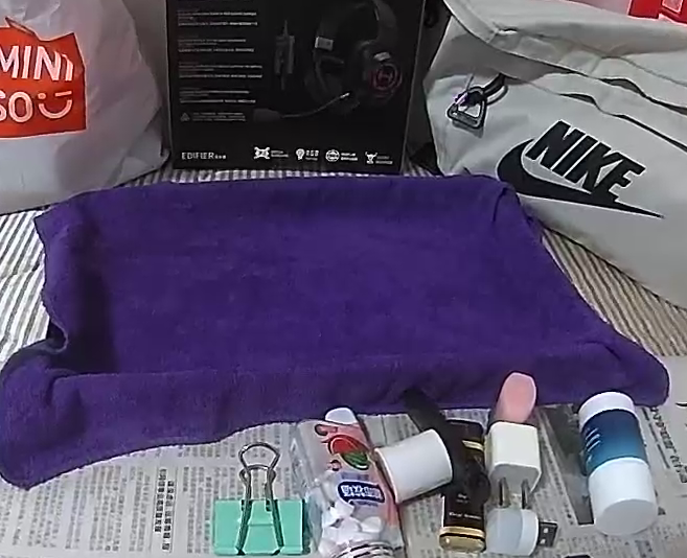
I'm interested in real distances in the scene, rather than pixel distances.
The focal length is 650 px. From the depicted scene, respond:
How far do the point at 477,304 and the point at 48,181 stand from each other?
347 millimetres

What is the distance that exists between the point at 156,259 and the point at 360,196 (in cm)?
16.4

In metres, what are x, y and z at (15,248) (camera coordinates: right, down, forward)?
(-0.257, -0.031, 0.460)

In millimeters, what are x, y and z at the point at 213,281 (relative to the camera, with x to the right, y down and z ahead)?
(-88, 1, 432)

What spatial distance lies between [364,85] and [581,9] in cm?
19.8

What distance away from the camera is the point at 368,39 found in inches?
20.19

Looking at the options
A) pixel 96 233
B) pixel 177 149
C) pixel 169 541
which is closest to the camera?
pixel 169 541

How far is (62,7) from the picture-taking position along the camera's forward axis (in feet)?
1.25

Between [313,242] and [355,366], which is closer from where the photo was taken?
[355,366]

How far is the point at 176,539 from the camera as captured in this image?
0.918ft

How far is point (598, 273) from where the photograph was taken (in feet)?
1.65

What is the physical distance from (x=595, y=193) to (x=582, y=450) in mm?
223

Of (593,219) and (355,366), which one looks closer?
(355,366)

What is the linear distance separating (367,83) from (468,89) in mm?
88

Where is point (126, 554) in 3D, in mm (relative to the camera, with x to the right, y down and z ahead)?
(-101, 128, 269)

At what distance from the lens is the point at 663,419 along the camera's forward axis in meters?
0.37

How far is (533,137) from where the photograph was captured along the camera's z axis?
50.6cm

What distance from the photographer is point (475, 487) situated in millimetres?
304

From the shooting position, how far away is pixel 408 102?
1.815 feet

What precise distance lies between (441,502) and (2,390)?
23.3cm

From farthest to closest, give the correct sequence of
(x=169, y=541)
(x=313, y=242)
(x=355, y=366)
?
(x=313, y=242)
(x=355, y=366)
(x=169, y=541)

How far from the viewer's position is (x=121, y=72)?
18.19 inches

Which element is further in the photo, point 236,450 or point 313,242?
point 313,242
